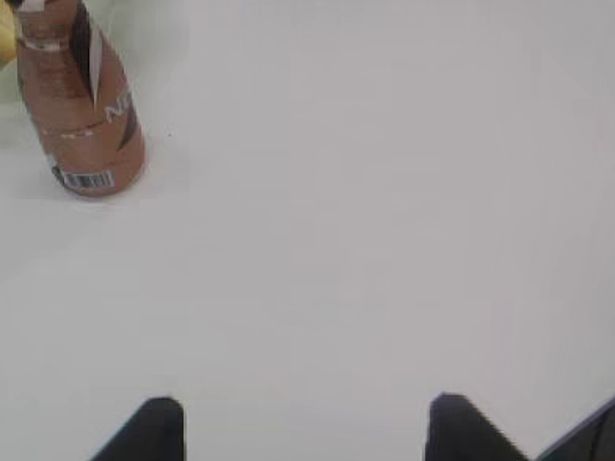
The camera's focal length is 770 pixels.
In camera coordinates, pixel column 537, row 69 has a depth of 53.3 centimeters.
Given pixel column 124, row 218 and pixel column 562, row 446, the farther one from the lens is pixel column 124, row 218.
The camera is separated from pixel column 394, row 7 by 57.9 centimeters.
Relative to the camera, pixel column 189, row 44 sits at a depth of 56.0 centimeters.
